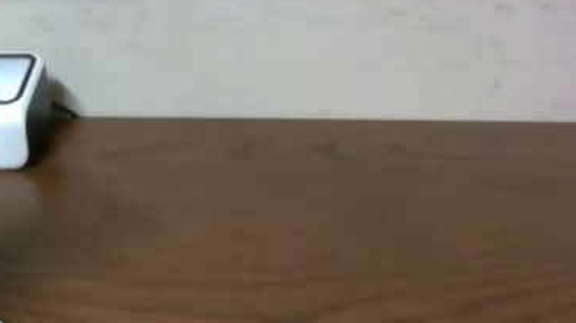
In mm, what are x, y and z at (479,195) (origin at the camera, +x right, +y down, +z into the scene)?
(163, 30, 475)

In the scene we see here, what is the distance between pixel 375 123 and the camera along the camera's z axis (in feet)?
2.00

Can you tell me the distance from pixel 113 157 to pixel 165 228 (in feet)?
0.47

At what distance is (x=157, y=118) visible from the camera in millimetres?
595

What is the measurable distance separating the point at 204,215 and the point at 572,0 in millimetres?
449

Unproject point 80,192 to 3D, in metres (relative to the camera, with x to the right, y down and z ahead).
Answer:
(-0.189, 0.028, 0.441)

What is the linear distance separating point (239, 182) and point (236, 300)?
156 millimetres

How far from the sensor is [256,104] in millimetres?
601

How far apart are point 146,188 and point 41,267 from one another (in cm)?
12.9

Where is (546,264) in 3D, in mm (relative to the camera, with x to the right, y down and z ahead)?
(182, 74, 393)

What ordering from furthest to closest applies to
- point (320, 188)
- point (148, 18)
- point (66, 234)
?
point (148, 18)
point (320, 188)
point (66, 234)

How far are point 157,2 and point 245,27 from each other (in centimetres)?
9.8

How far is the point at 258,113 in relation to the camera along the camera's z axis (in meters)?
0.61

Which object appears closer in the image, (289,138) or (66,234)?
(66,234)

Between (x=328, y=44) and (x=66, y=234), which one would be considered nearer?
(x=66, y=234)

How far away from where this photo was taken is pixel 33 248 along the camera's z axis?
14.38 inches

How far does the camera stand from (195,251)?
0.38 meters

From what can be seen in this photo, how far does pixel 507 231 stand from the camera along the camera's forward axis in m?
0.43

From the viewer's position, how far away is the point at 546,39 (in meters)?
0.61

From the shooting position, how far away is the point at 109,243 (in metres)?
0.38

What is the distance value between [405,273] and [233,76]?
1.016 feet

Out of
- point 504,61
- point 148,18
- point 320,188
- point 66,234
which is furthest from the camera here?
point 504,61
